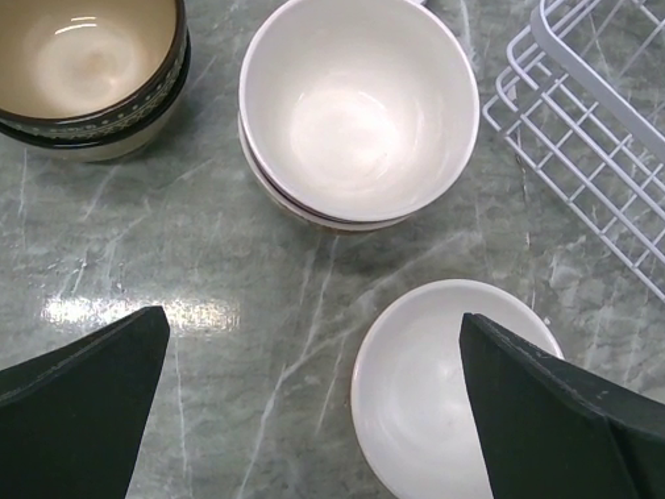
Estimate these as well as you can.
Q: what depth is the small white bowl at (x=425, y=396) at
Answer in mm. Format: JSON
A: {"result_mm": 297}
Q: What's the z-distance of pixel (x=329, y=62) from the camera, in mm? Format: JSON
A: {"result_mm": 280}
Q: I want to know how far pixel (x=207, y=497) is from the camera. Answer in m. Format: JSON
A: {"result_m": 0.270}
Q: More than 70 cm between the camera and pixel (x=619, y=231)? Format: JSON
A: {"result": false}
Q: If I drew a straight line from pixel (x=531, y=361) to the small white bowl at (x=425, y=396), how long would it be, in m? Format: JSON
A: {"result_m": 0.204}
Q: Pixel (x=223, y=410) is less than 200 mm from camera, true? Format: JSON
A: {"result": false}
